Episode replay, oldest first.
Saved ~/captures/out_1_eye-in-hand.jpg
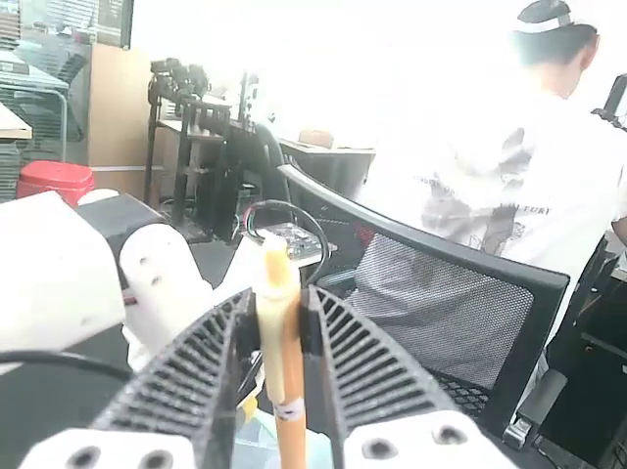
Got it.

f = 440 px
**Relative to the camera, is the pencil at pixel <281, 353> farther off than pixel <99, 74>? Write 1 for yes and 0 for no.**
0

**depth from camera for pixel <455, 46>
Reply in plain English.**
It's about 2.15 metres away.

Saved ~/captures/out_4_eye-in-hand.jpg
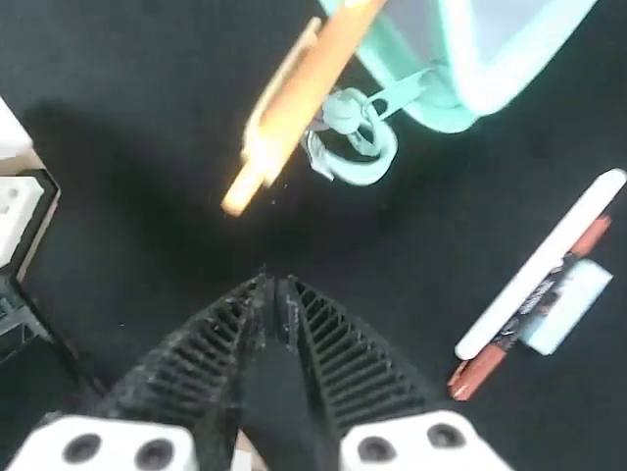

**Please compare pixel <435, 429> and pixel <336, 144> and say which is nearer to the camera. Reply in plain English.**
Pretty sure it's pixel <435, 429>.

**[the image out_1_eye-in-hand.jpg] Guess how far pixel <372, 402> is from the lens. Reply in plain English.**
Pixel <372, 402> sits about 0.09 metres away.

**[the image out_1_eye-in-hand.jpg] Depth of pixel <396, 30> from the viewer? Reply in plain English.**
Close to 2.34 metres.

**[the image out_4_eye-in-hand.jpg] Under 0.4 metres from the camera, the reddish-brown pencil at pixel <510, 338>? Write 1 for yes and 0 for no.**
1

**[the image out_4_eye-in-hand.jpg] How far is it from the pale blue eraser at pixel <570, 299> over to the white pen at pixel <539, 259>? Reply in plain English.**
Roughly 0.03 metres in a straight line.

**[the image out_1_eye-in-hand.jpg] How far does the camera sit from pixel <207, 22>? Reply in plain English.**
2.54 metres.

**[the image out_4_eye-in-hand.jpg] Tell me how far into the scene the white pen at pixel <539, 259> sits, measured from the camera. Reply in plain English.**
0.26 metres, roughly.

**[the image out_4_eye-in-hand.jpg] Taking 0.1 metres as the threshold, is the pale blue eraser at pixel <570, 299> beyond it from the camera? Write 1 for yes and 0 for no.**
1

